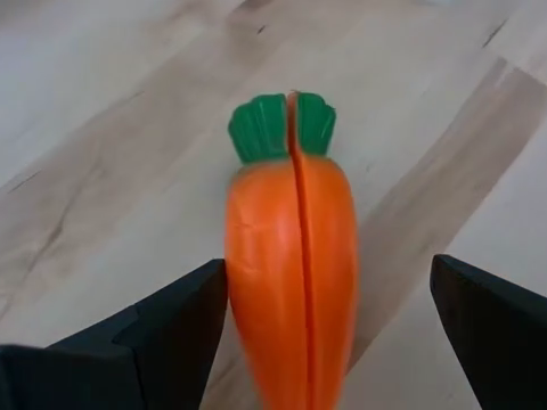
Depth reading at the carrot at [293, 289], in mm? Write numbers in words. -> Eighty-nine millimetres.
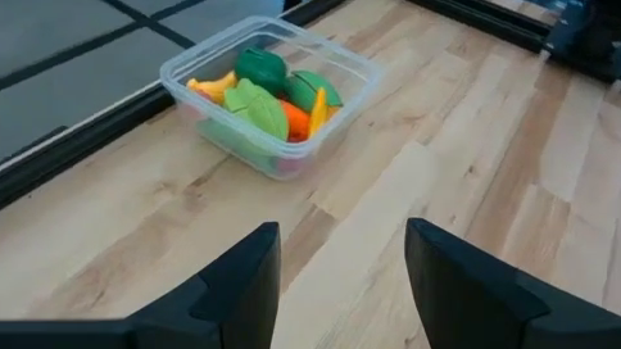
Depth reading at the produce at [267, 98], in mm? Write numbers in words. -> Three hundred eighty-four millimetres.
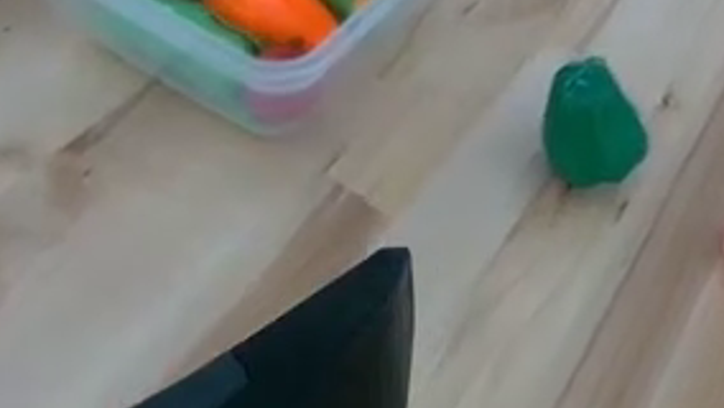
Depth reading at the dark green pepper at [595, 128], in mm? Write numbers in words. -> Three hundred fifty-two millimetres.
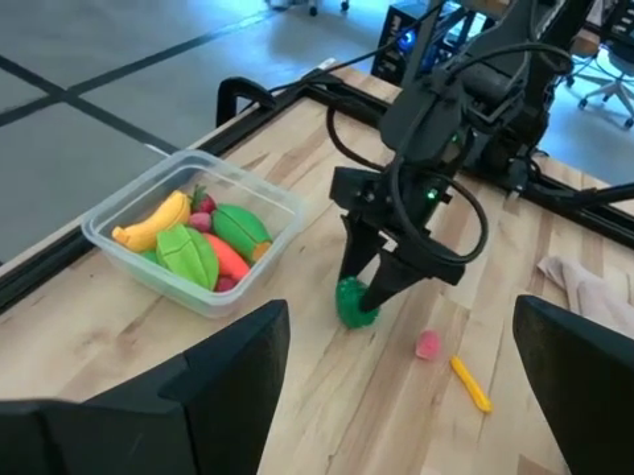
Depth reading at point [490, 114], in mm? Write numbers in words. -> Three hundred eighty-eight millimetres.
